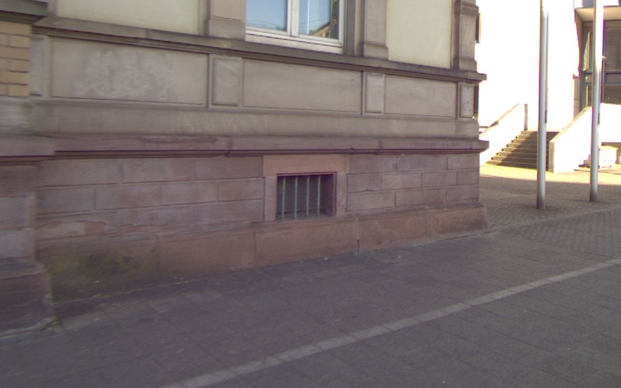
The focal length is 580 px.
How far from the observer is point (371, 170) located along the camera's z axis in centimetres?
639

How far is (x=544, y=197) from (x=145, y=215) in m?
8.28

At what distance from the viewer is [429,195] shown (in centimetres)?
698

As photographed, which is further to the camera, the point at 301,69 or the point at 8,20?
the point at 301,69

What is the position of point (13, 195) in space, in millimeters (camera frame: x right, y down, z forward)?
(-1898, -4, 3930)

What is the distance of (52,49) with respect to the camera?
176 inches

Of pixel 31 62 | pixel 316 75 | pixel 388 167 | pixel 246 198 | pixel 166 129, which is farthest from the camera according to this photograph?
pixel 388 167

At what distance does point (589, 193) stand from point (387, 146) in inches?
281

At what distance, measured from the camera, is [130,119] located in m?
4.83

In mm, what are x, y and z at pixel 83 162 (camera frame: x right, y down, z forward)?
(-1741, -245, 4643)

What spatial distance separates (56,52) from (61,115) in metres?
0.46

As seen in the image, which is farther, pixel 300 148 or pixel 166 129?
pixel 300 148

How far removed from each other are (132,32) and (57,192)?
1.32 meters

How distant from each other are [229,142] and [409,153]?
7.79 ft

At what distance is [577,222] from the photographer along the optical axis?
806cm

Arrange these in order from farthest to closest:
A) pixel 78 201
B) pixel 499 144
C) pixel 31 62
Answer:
pixel 499 144 > pixel 78 201 > pixel 31 62

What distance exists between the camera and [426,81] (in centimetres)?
688

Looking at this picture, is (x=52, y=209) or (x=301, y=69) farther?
(x=301, y=69)

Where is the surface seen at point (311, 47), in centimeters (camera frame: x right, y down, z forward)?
(2, -143, 576)

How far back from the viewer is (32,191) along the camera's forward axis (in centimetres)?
398

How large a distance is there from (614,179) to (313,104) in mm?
11383

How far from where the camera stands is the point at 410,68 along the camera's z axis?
662 cm

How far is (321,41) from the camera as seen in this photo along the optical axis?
6250mm
